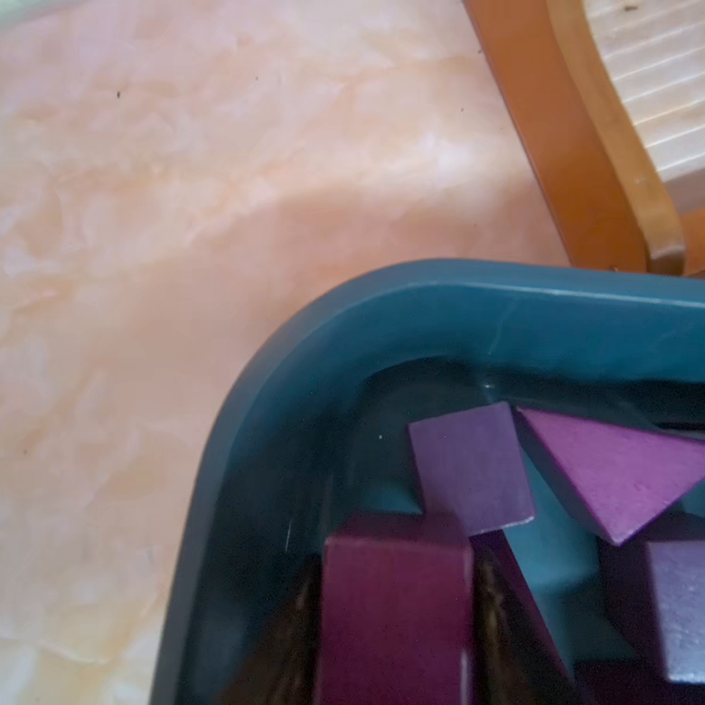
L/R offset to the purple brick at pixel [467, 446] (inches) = right: 0.8
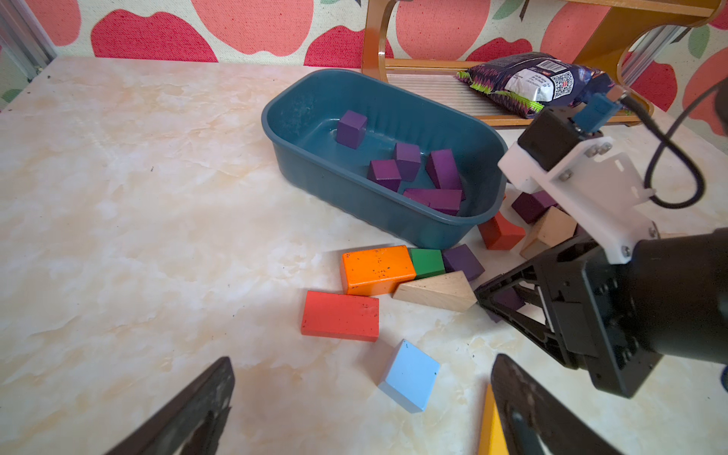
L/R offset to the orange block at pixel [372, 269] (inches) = right: 0.4
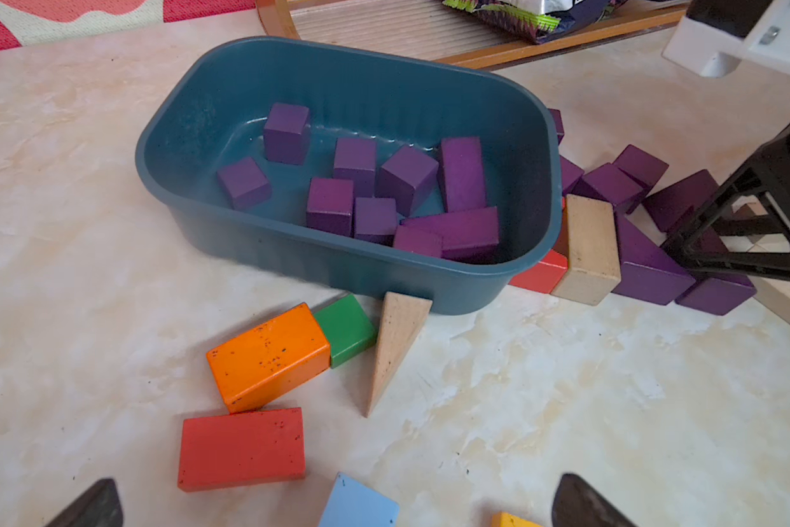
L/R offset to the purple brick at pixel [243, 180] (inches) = left: 2.5
